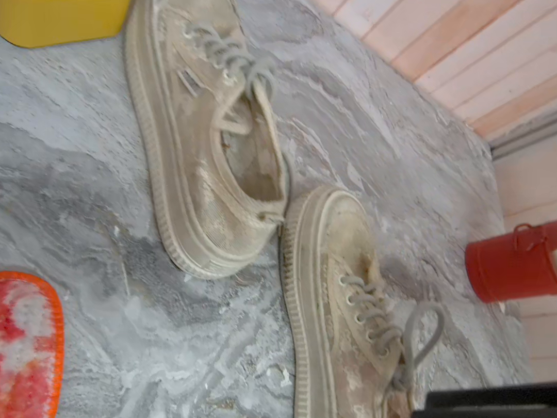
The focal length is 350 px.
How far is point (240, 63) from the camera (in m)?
0.22
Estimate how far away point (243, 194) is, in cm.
21.1
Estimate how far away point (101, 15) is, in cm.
24.9
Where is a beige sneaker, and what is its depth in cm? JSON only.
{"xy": [199, 84], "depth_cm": 22.5}
